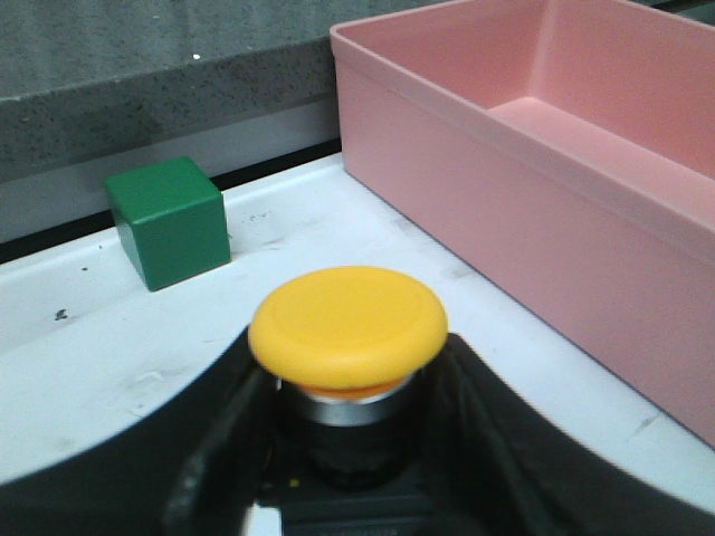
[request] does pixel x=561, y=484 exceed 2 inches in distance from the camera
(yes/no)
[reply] Yes
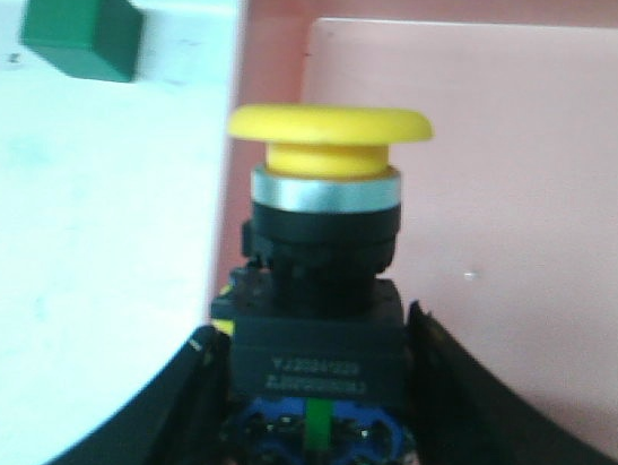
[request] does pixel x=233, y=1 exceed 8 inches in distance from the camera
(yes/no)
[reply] Yes
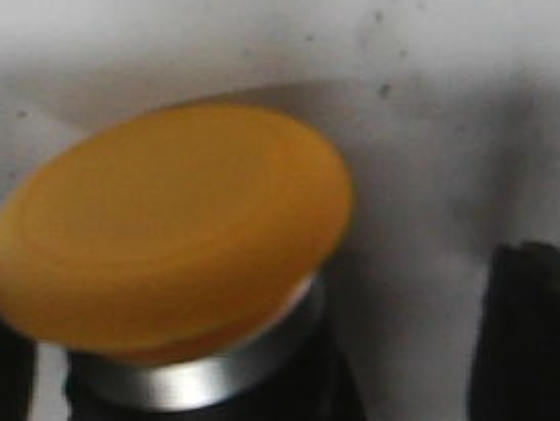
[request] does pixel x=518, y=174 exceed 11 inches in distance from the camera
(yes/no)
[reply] No
